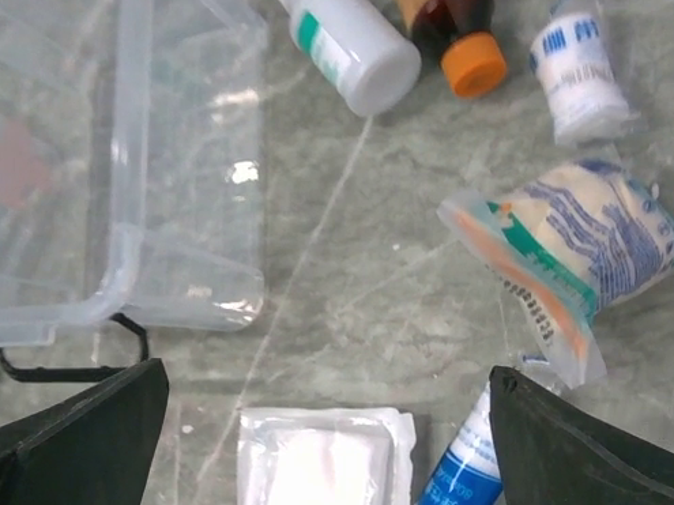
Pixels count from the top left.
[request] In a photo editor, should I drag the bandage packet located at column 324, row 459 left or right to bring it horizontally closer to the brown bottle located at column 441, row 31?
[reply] Right
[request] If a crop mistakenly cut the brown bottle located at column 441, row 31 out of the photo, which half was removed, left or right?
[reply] Right
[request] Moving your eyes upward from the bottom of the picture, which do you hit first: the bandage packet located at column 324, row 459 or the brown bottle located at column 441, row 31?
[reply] The bandage packet
